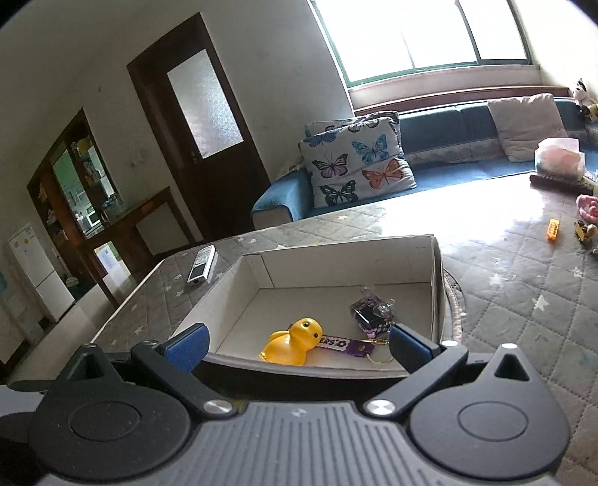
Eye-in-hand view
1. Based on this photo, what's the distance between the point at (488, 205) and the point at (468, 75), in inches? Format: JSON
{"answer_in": 91.6}
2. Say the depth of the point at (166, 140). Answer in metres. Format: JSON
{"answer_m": 2.123}
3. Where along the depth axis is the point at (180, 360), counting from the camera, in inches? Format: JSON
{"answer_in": 3.9}
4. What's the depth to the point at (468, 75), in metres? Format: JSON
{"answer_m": 1.727}
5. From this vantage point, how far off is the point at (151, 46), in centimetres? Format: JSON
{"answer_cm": 161.8}
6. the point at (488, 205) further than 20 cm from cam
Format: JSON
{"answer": true}
